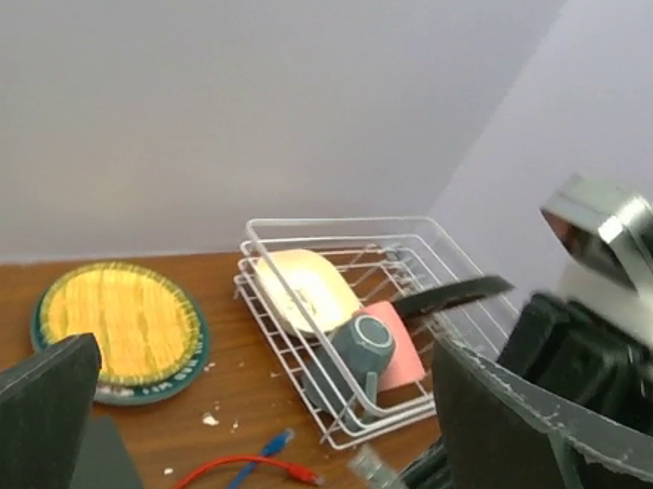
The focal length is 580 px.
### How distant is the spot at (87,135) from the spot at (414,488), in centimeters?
53.0 centimeters.

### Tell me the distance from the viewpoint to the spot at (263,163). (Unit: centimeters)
78.6 centimeters.

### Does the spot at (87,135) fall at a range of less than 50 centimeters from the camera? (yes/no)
No.

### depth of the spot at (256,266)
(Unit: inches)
30.2 inches.

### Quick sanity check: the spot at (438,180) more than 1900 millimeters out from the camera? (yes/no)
No.

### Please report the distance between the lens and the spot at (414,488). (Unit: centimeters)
25.6 centimeters.

